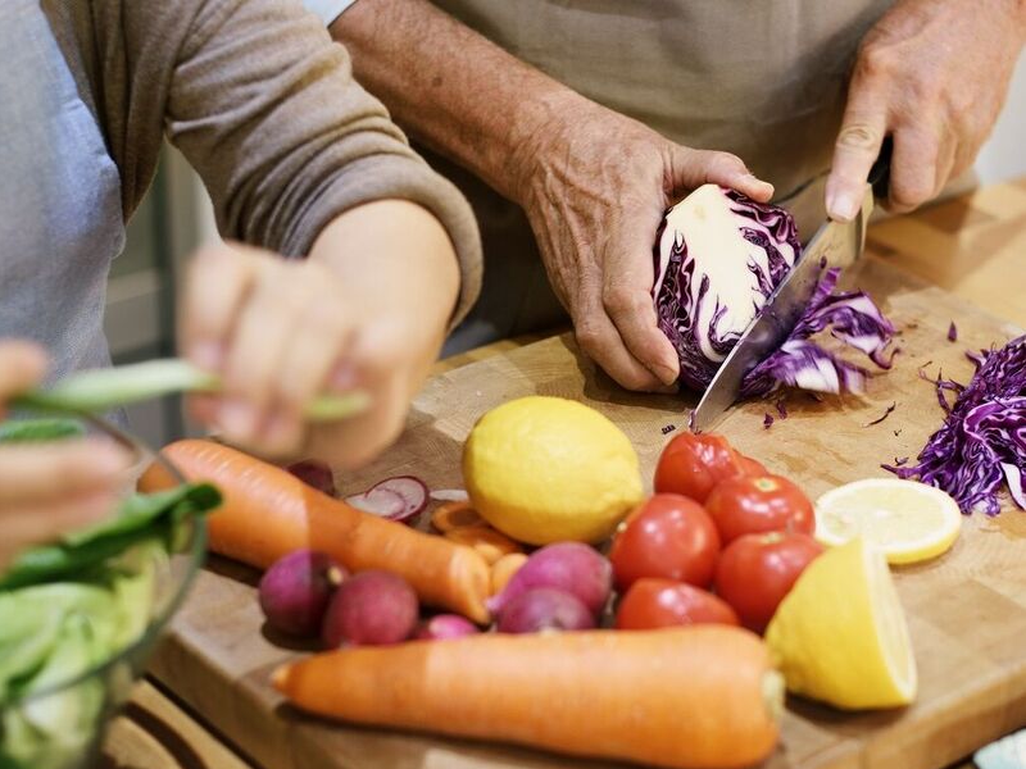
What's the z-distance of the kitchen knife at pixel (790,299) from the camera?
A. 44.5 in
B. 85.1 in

A. 44.5 in

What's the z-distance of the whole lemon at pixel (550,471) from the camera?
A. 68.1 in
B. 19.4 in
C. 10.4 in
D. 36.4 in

D. 36.4 in

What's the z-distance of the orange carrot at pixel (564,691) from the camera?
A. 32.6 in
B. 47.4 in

A. 32.6 in

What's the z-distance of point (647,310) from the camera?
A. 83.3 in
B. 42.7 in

B. 42.7 in

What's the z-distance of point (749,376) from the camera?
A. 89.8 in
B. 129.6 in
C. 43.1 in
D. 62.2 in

C. 43.1 in

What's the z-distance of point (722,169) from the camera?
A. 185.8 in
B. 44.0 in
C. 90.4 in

B. 44.0 in

